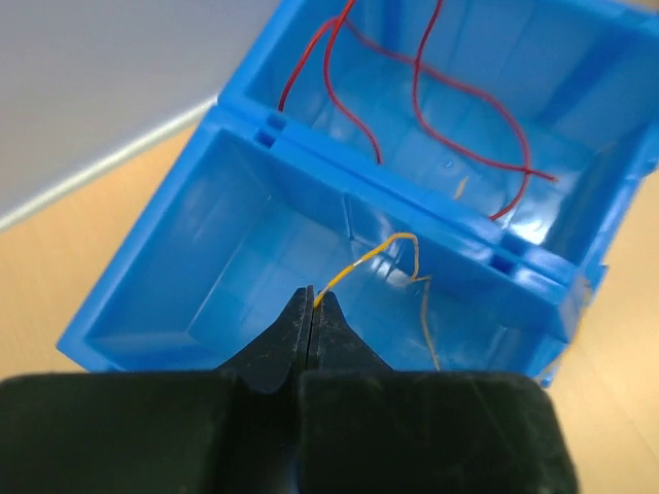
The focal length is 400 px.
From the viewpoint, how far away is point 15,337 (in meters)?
0.321

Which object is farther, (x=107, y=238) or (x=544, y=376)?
(x=107, y=238)

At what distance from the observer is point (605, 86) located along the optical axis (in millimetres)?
246

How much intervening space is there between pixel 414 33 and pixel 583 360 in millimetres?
261

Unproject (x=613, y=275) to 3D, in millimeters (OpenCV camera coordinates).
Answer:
(203, 16, 289)

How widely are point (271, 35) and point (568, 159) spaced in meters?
0.233

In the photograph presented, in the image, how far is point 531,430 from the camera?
1.22 inches

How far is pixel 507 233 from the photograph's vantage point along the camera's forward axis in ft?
0.625

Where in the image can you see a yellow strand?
(381, 246)

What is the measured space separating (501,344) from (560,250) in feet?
0.249

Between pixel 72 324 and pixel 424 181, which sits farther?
pixel 424 181

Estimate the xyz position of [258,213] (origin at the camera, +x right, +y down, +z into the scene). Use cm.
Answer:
(-5.7, -3.0, 31.1)

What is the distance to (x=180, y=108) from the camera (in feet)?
1.085

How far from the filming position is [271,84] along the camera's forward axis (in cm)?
23.1

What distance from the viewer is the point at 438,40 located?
282 mm

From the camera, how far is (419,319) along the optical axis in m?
0.292

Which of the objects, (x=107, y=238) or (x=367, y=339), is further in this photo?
(x=107, y=238)

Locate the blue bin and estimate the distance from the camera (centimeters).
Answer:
[155,268], 22.5 centimeters

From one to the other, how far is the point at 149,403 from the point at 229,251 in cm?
27.6
